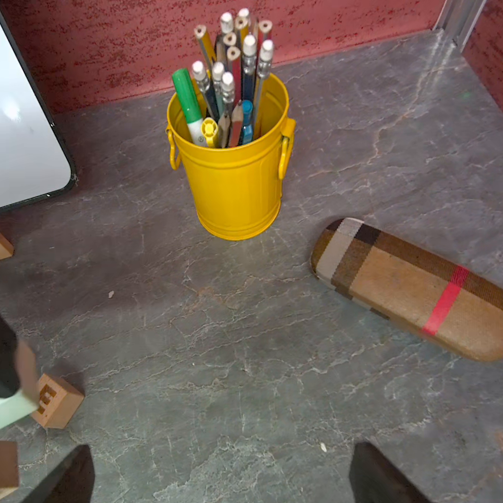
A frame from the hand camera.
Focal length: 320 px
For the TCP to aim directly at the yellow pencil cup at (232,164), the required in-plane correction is 0 in to the right and 2 in up.
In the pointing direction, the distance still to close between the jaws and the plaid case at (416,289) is 6 in.
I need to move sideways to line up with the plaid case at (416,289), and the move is 6 in to the right.
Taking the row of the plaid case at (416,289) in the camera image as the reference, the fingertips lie below it.
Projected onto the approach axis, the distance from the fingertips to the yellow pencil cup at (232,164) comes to 8 in.
